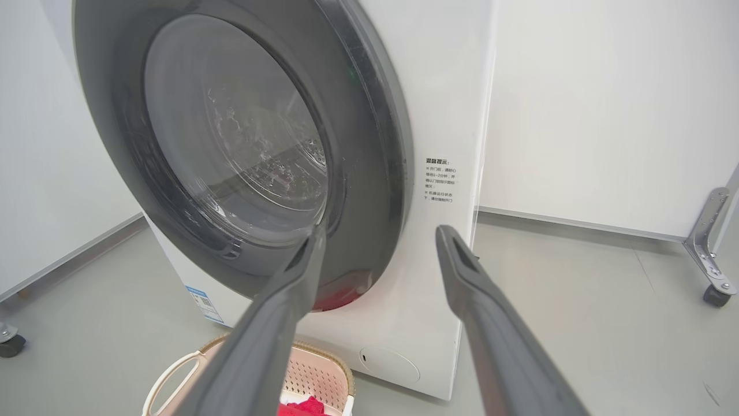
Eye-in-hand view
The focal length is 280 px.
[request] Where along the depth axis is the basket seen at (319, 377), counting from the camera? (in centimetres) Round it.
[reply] About 47 cm.
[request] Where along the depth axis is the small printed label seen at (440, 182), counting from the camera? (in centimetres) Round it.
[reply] About 27 cm.
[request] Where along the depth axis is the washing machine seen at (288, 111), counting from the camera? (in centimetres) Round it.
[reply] About 33 cm.
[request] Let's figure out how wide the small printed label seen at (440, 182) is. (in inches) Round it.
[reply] 1 in or so.
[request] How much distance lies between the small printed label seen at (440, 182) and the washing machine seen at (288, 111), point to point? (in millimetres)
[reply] Straight line: 197 mm.
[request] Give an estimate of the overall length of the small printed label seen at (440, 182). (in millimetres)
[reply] Estimated 43 mm.
